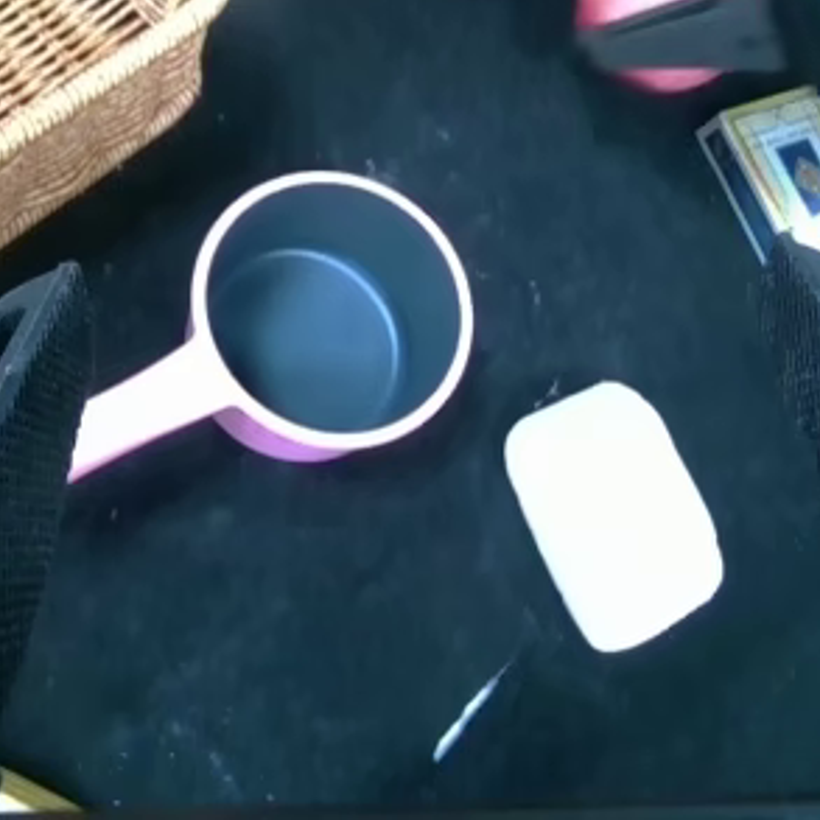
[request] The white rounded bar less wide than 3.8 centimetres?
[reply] no
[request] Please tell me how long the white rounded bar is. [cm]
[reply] About 8.5 centimetres.
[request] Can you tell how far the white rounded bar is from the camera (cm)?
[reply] The white rounded bar sits about 31.5 centimetres away.
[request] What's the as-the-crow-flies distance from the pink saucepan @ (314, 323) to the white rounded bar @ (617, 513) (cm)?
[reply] The distance is about 12.5 centimetres.
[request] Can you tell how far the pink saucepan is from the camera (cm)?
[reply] About 32.0 centimetres.
